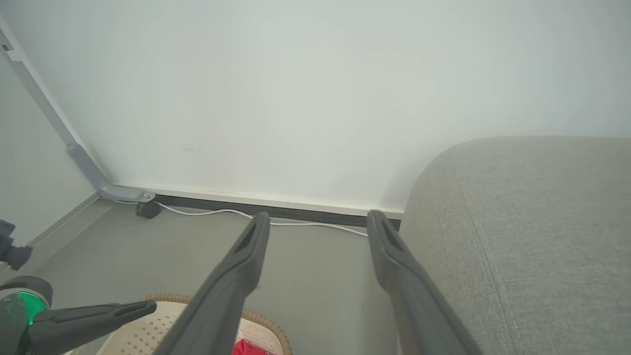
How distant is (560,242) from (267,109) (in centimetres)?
53.6

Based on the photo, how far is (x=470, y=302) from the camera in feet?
0.60

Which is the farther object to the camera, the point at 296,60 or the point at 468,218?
the point at 296,60

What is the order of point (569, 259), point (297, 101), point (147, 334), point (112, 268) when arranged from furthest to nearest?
point (112, 268) > point (297, 101) > point (147, 334) > point (569, 259)

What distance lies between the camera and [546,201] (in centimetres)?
20.6

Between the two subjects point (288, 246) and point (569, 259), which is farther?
point (288, 246)

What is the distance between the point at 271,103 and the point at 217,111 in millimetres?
149

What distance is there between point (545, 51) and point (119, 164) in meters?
1.14

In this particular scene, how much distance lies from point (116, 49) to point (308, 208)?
60.6cm

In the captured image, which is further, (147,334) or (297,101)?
(297,101)

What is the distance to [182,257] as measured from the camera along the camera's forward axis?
68.4 cm

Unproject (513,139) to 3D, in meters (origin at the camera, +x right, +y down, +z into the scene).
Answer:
(0.273, -0.077, 0.320)

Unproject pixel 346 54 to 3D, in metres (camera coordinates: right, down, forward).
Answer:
(0.062, -0.264, 0.447)

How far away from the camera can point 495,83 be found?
0.42 m

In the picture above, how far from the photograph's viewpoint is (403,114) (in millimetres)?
494

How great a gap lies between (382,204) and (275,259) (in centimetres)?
32.7

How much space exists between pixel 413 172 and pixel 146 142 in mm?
757

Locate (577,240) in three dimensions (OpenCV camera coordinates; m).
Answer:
(0.196, 0.033, 0.169)

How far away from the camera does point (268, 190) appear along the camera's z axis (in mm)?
731

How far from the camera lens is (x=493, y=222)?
21.3 cm

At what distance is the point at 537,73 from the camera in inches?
15.42

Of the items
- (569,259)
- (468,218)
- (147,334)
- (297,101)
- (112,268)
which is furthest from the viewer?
(112,268)

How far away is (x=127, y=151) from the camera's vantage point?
2.495 feet
